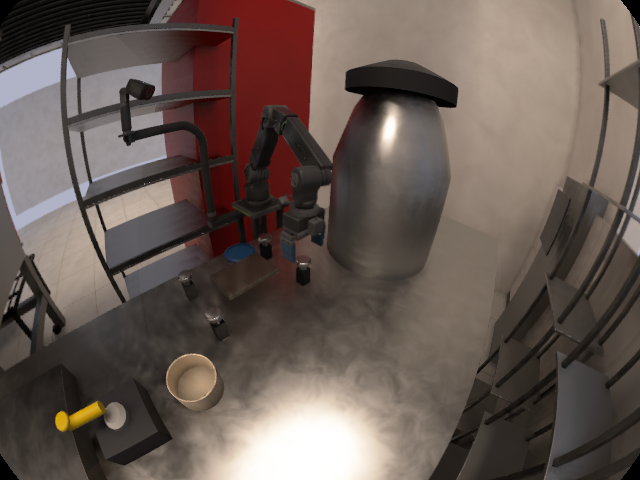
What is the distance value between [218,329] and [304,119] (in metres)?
1.685

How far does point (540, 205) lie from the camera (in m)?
1.319

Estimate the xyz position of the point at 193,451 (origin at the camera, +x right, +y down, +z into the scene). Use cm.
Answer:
(-20.8, 34.8, 22.6)

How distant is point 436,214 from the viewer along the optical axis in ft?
1.864

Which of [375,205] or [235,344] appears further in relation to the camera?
[375,205]

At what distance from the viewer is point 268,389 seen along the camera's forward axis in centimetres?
35.8

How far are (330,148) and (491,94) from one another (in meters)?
1.856

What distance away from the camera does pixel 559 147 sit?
1027 mm

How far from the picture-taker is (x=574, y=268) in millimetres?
661

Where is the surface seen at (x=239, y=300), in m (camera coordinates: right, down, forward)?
(-0.203, 0.153, 0.548)

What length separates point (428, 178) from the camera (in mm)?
492

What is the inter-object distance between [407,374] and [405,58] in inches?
94.14

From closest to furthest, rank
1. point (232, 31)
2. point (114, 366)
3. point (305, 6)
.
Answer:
1. point (114, 366)
2. point (232, 31)
3. point (305, 6)

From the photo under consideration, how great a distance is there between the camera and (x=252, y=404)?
0.328 metres

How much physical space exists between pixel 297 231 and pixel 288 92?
1403 mm

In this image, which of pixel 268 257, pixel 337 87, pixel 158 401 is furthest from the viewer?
pixel 337 87

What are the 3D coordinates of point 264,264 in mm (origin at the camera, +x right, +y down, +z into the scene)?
(-142, 63, 582)

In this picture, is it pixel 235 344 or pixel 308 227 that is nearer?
pixel 235 344

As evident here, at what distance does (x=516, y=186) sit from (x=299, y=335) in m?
2.067

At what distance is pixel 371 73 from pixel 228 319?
656 mm

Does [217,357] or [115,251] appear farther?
[115,251]

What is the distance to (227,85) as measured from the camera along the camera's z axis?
1.089 meters

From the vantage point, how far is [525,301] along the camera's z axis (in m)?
1.036
